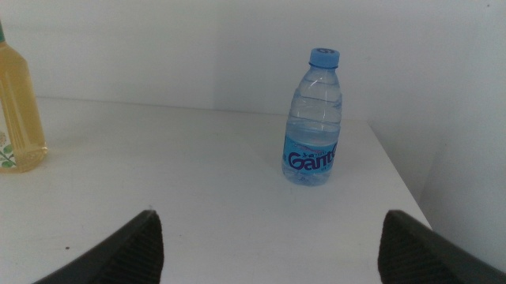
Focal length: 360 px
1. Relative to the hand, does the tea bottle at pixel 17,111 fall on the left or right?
left
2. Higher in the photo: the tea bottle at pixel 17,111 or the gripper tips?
the tea bottle at pixel 17,111
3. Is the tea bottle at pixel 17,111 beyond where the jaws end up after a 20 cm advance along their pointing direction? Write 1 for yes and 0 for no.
1
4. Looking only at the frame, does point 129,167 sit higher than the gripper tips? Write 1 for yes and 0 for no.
1
